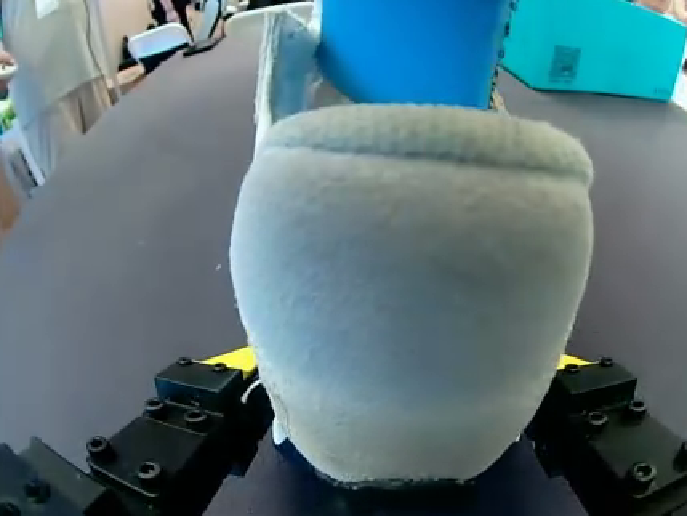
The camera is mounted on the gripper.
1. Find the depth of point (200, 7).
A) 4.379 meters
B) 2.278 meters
B) 2.278 meters
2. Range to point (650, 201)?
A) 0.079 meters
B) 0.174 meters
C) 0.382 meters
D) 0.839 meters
B) 0.174 meters
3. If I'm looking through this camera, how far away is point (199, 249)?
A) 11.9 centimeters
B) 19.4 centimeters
B) 19.4 centimeters
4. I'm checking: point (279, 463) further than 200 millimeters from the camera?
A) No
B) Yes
A) No
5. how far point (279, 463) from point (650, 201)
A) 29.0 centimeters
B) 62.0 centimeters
A) 29.0 centimeters
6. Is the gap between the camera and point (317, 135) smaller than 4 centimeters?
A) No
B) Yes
A) No
